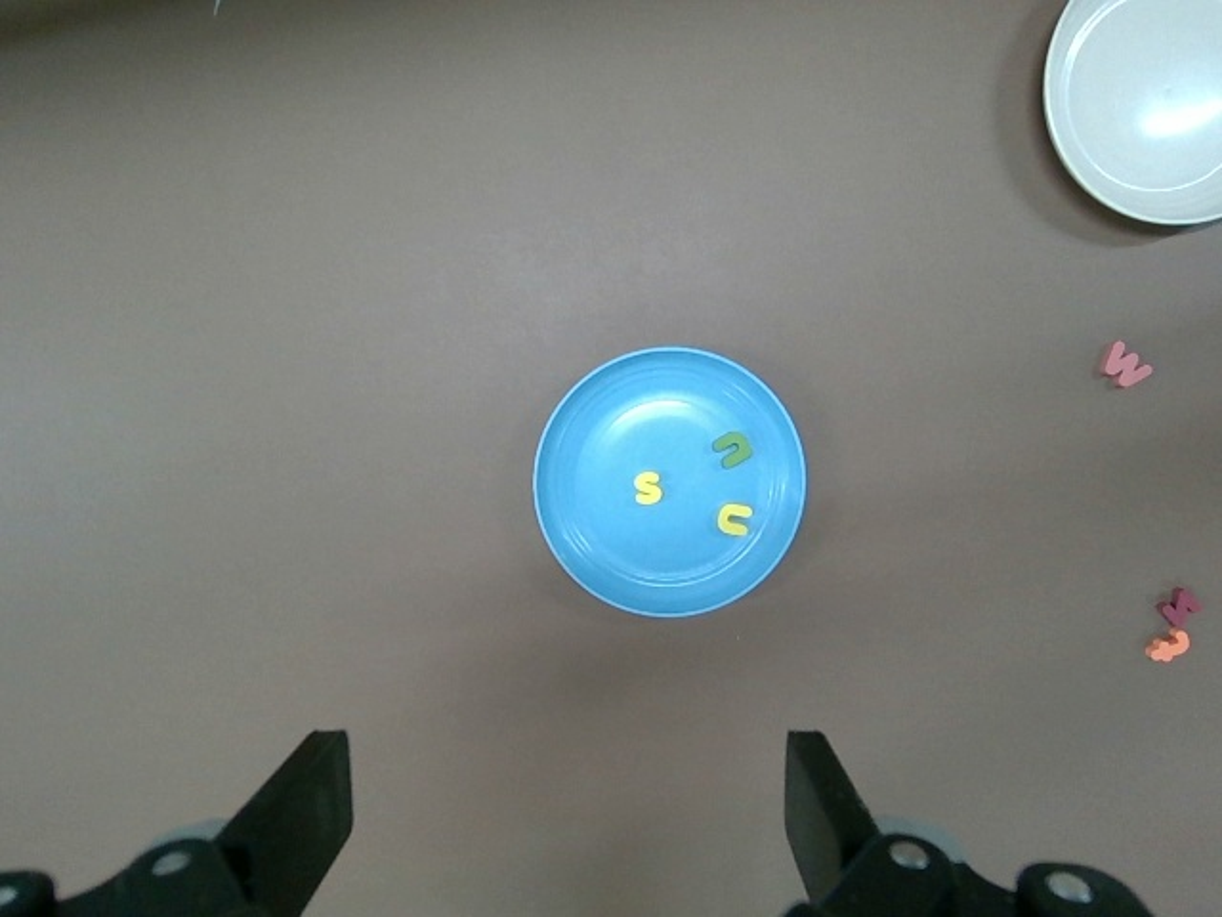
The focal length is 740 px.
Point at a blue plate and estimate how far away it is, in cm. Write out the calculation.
Position in the image: (669, 463)
Edge pixels: (535, 482), (804, 482)
Span in the image = 804 - 535 = 269 px
True span ≈ 19.5 cm
Distance from the camera = focal length · true span / span in the image = 740 · 19.5 / 269 = 53.6 cm
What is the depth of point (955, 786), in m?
0.582
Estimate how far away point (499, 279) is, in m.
0.545
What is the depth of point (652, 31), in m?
0.526
